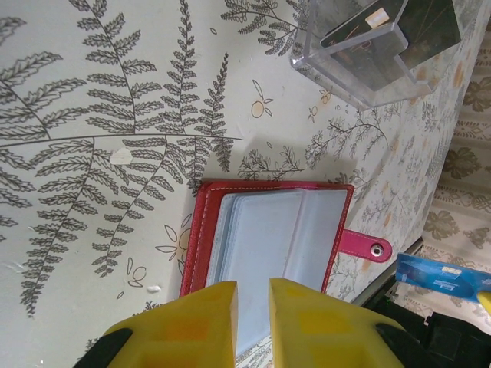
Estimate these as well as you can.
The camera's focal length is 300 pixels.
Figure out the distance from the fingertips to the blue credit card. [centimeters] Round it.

Looks like 15 centimeters.

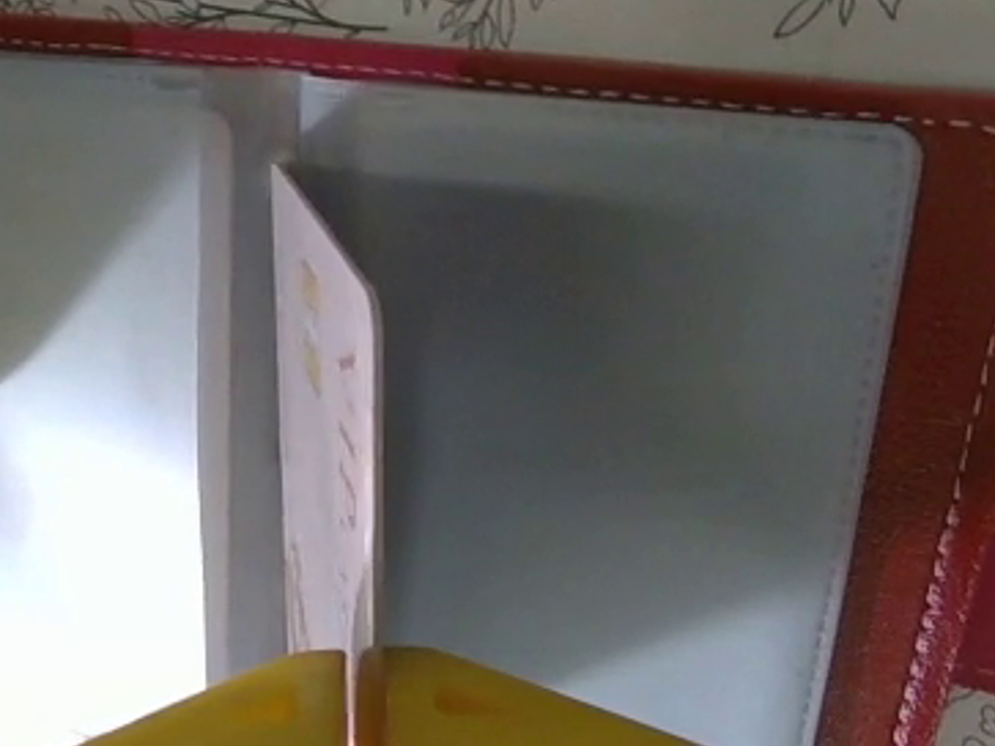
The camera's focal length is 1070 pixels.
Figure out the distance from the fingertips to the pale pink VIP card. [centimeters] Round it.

Looks like 3 centimeters.

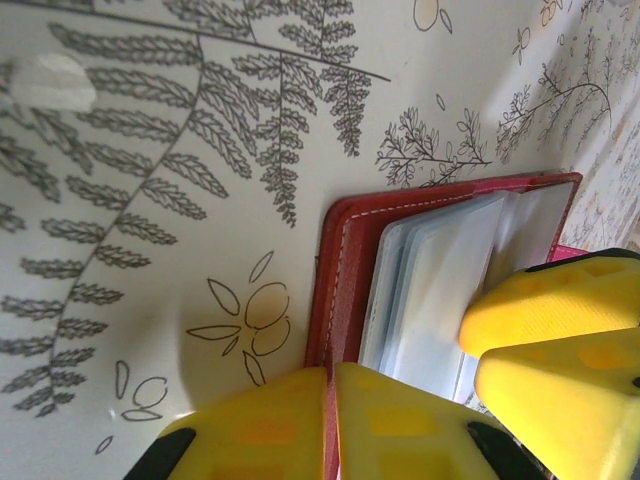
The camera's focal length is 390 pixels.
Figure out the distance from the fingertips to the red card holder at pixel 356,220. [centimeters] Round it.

Looks like 4 centimeters.

